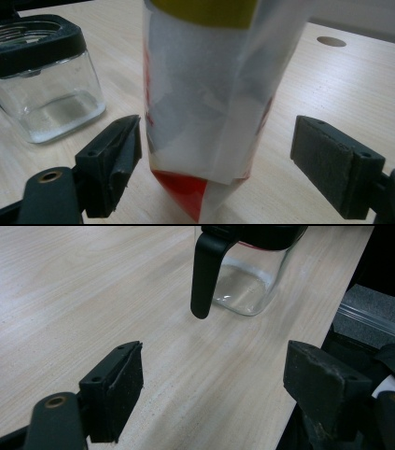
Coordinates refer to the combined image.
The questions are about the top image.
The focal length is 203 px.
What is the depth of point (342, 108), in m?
0.229
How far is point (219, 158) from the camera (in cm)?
8.1
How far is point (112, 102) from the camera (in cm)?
22.4
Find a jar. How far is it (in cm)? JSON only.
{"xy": [46, 88], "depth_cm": 15.5}
